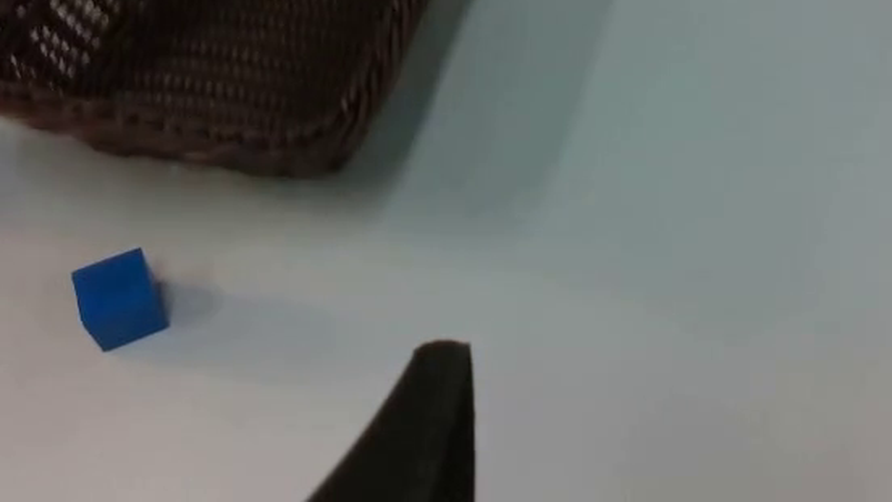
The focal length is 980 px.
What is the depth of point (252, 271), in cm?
45.3
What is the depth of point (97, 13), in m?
0.523
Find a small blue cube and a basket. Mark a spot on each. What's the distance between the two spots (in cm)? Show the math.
Small blue cube: at (117, 288), depth ≈ 41.9 cm
Basket: at (243, 42), depth ≈ 53.6 cm
Gap across the image ≈ 11.8 cm
Depth gap = 53.6 - 41.9 = 11.7 cm
Total distance = √(gap across the image² + depth gap²) = √(11.8² + 11.7²) = 16.6 cm
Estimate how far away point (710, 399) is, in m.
0.409
